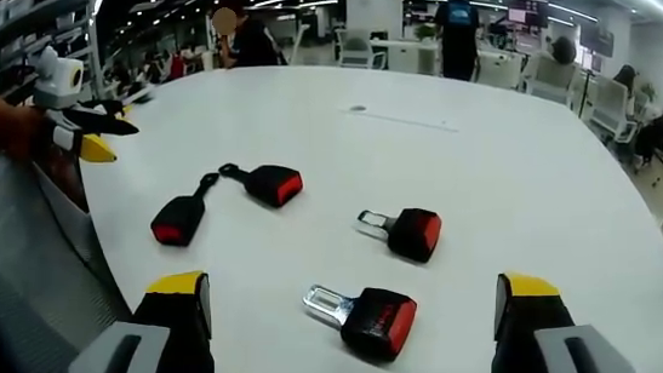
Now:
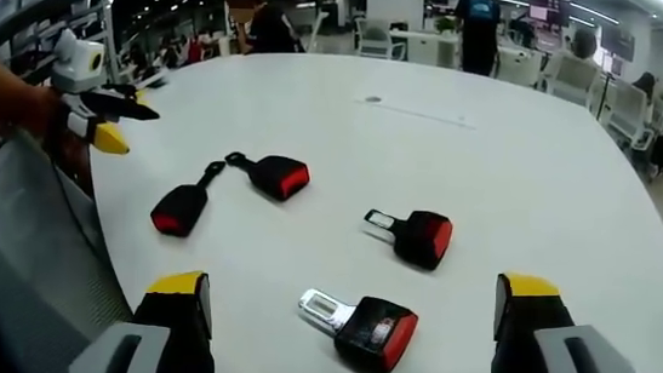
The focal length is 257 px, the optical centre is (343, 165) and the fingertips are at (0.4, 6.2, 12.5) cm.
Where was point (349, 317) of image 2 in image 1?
[352, 309]
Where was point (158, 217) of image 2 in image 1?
[158, 227]
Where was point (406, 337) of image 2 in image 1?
[408, 322]
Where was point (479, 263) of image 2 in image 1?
[469, 254]
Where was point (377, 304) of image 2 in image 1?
[378, 294]
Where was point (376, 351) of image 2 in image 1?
[381, 336]
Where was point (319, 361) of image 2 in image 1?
[324, 352]
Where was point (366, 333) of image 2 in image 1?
[371, 320]
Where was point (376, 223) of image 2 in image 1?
[369, 222]
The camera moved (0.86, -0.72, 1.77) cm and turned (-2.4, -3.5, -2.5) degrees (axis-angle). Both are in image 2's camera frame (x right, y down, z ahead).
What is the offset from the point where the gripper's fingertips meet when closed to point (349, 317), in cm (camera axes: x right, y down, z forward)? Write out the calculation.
In image 1: (352, 309)
Lens distortion: too large to triangulate
Depth by eye ≈ 16.5 cm
Right of the camera ≈ 0.5 cm
Down from the camera ≈ 11.3 cm
From the fingertips = (right, down, depth) − fingertips = (0.5, 11.3, 16.5) − (0.4, 6.2, 12.5) = (0.1, 5.1, 4.0) cm
Would closing now pinch that exact spot? no
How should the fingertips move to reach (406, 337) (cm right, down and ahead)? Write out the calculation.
In image 1: (408, 322)
Lens distortion: too large to triangulate
Depth by eye ≈ 14.6 cm
Right of the camera ≈ 4.4 cm
Down from the camera ≈ 12.1 cm
From the fingertips = (right, down, depth) − fingertips = (4.4, 12.1, 14.6) − (0.4, 6.2, 12.5) = (4.0, 5.9, 2.1) cm
Would closing now pinch that exact spot? no
